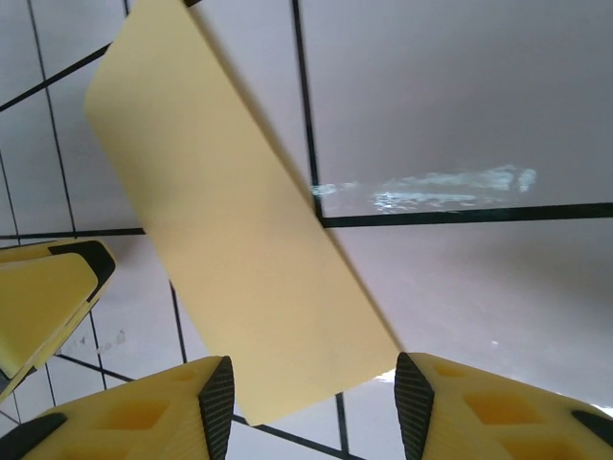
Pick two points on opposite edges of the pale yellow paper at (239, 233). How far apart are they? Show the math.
Actual span ≈ 20.4 cm
Edges: (124, 26), (330, 396)
Apparent span = sqrt((330 - 124)^2 + (396 - 26)^2) = 423 px
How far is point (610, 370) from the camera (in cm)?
10.2
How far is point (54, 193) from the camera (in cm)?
26.6
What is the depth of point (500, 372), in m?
0.12
